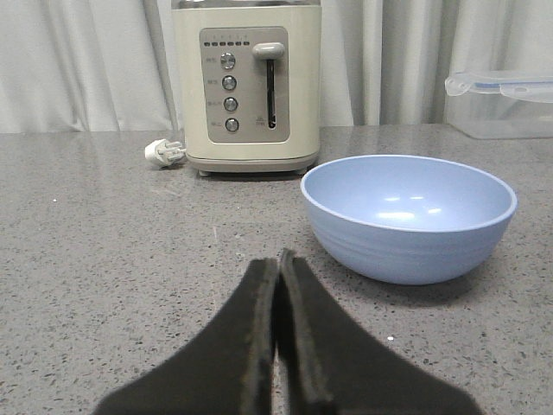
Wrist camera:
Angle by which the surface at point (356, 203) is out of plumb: 37°
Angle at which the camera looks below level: 24°
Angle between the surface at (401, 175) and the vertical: 20°
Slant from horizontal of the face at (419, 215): 40°
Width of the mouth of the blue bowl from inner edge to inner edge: 5 inches
